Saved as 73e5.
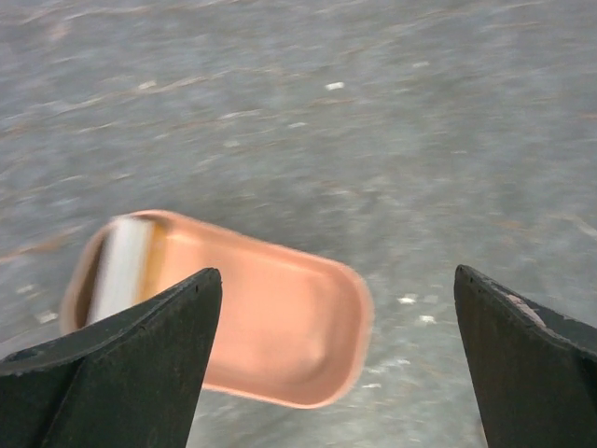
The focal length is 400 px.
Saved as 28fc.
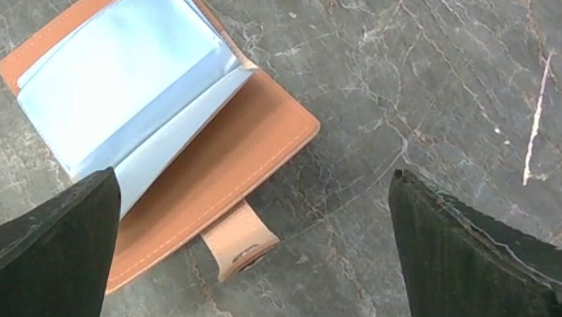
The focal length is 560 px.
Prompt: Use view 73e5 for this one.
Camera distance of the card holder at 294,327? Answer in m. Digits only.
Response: 0.310

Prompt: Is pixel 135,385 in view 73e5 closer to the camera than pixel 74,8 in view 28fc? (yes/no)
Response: Yes

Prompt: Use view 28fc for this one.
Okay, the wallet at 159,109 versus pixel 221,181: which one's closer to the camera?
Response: pixel 221,181

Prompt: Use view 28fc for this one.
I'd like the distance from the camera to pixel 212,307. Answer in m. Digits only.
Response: 0.261

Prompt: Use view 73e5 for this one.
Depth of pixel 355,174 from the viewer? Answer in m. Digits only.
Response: 0.352

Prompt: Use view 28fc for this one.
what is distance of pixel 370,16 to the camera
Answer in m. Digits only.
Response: 0.282

